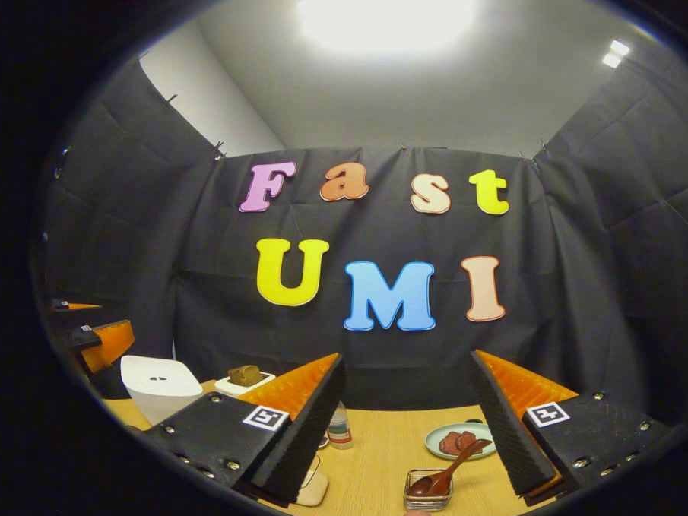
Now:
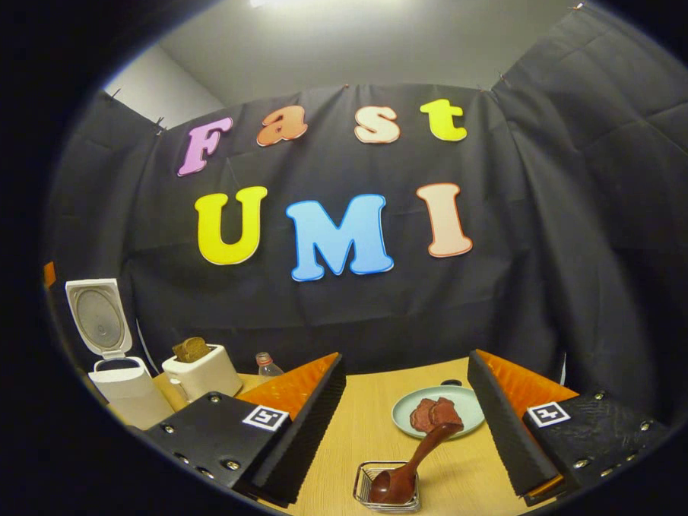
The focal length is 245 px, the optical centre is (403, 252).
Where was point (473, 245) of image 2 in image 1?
[505, 312]
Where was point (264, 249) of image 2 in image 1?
[320, 297]
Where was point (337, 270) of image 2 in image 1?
[386, 324]
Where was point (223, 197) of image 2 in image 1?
[286, 243]
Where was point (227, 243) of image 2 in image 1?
[286, 287]
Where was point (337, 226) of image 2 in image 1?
[390, 287]
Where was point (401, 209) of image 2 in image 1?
[446, 277]
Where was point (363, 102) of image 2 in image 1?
[418, 168]
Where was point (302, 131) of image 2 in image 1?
[363, 193]
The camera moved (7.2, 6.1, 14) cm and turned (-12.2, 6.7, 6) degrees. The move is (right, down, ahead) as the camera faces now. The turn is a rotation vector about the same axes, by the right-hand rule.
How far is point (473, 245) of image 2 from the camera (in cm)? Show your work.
Same point in image 1: (505, 312)
Lens distortion: too large to triangulate
Depth by eye ≈ 85.4 cm
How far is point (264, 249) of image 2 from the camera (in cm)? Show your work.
Same point in image 1: (320, 297)
Lens distortion: too large to triangulate
Depth by eye ≈ 77.4 cm
